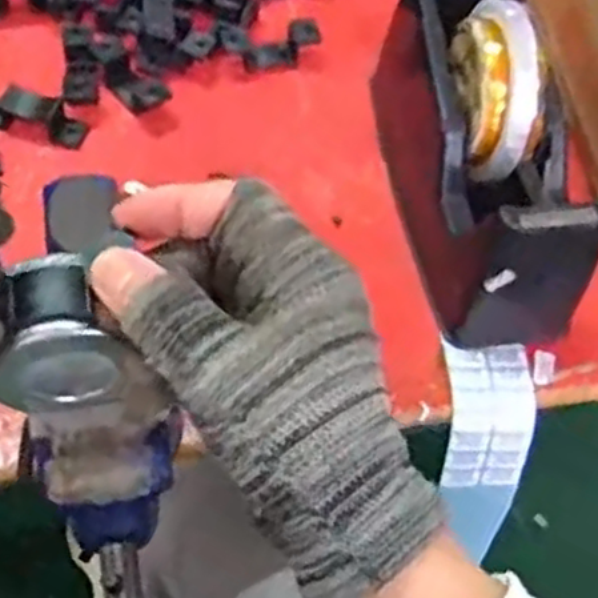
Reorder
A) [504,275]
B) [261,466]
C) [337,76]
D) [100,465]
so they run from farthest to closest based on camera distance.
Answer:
[337,76]
[504,275]
[100,465]
[261,466]

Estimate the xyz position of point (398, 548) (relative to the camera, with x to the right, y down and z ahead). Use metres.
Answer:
(0.027, 0.069, 0.249)

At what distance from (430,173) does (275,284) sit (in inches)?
9.22

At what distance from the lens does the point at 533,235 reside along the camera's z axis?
1.361 feet

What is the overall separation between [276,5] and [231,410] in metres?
0.436

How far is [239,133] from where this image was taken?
548 mm

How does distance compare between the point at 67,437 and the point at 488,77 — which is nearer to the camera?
the point at 67,437

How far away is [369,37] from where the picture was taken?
60.9cm

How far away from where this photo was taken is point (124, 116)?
54.8 centimetres

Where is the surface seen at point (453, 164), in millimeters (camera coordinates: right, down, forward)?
(80, -70, 467)

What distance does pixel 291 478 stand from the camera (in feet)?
0.819

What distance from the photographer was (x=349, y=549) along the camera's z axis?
0.251m

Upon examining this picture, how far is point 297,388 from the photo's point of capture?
0.836 feet

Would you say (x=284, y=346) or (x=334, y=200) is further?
(x=334, y=200)

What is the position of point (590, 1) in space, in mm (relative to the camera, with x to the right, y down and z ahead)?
(166, -170, 516)

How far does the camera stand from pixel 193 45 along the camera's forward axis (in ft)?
1.854

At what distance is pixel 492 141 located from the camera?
460mm

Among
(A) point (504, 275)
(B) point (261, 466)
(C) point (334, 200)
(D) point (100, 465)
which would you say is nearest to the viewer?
(B) point (261, 466)

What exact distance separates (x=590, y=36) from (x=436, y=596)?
0.373m

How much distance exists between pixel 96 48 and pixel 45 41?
4.5 centimetres

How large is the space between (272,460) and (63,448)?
0.121 m

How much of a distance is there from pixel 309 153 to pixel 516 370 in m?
0.181

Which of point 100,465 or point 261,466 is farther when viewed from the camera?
point 100,465
